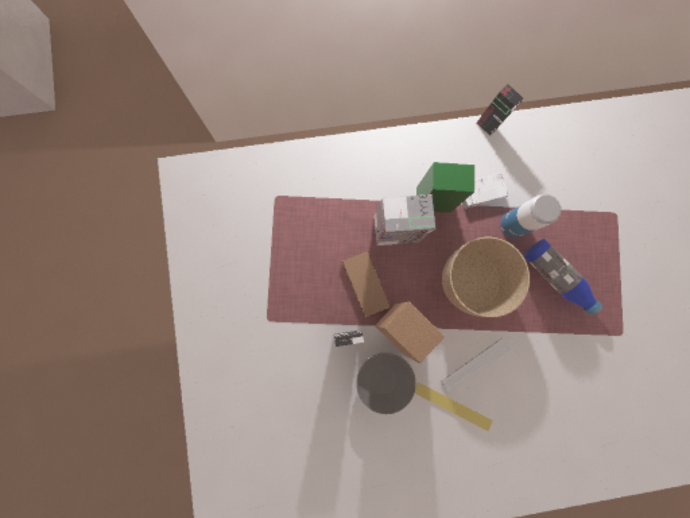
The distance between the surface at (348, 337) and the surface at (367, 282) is 0.14 metres.
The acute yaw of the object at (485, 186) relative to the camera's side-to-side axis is 15°.
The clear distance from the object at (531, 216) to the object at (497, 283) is 0.05 metres.
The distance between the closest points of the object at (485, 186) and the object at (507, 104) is 0.09 metres.
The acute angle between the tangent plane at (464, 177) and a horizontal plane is 0°.
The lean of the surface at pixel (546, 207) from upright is 90°.
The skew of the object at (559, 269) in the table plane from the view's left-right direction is 47°.
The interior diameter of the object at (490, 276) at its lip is 0.13 metres.
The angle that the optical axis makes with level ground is 82°.
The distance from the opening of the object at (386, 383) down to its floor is 0.04 metres.
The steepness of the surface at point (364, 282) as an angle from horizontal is 0°.
